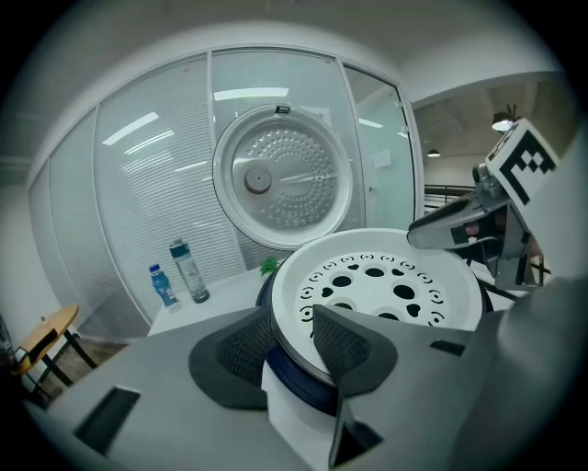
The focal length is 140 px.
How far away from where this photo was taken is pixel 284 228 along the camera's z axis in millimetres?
244

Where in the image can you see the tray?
(387, 281)

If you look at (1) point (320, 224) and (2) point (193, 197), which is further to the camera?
(2) point (193, 197)

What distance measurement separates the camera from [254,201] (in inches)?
8.47

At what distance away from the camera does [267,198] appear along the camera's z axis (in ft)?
0.733

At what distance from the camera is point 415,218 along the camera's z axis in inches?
55.79

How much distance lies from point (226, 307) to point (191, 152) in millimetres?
902

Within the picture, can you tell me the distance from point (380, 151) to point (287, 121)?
4.943 feet

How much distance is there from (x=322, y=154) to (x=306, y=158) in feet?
0.139

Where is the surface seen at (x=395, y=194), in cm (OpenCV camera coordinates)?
(133.5, -55.4, 151.1)

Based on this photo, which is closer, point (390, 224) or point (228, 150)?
point (228, 150)

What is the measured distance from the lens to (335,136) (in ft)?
0.805

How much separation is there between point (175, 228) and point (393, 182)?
89.42 inches

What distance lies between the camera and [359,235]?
0.196 m

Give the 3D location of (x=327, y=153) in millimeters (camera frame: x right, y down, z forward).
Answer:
(73, -175, 258)

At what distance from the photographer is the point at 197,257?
83.6 centimetres

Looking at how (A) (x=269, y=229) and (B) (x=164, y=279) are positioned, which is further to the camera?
(B) (x=164, y=279)

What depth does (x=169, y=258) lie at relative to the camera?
30.60 inches
